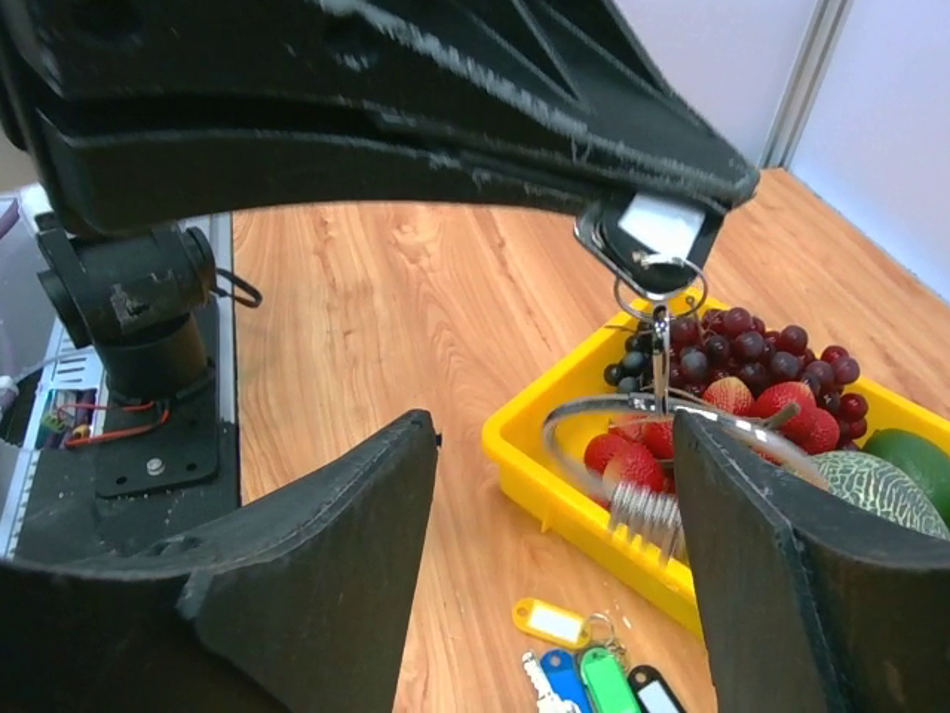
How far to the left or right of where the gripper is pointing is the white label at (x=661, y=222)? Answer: right: 2.5 centimeters
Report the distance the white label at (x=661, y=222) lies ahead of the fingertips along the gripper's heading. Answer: 1.6 centimeters
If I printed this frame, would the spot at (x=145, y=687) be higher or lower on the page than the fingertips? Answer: lower
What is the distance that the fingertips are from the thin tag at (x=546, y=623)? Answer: 27.0 centimeters
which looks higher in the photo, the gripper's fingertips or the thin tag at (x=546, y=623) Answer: the gripper's fingertips
